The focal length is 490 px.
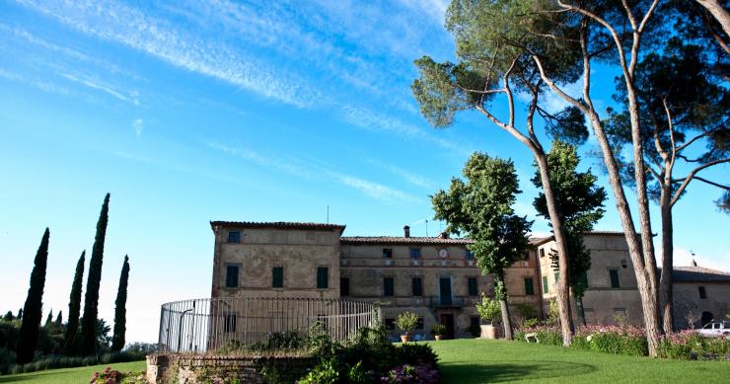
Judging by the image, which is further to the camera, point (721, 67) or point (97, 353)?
point (97, 353)

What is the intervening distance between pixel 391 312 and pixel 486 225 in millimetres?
9643

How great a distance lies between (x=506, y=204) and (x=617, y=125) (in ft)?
19.9

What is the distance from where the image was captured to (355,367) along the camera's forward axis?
396 inches

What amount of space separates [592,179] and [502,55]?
8452 mm

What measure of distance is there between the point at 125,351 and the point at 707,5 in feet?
88.4

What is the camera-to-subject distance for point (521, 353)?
15234mm

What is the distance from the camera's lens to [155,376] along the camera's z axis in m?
11.0

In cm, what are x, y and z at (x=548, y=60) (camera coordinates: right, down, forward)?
(757, -540, 2011)

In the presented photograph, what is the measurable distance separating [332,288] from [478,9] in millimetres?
16735

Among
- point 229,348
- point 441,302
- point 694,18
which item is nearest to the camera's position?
point 229,348

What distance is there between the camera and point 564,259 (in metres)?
18.4

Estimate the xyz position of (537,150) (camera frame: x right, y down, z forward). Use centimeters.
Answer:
(680, -164, 1930)

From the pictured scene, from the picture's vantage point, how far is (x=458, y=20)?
20391 millimetres

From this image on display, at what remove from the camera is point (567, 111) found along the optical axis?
21.8m

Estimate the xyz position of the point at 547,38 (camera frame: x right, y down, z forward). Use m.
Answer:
(7.17, -6.06, 19.23)

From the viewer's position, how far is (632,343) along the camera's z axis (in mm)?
14922

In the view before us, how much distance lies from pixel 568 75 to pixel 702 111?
5.10 m

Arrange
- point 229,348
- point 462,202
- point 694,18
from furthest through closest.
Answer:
point 462,202 → point 694,18 → point 229,348

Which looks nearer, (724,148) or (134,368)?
(134,368)

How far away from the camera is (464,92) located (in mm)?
21984

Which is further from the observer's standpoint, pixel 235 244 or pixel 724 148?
pixel 235 244

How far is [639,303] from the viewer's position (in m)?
30.9
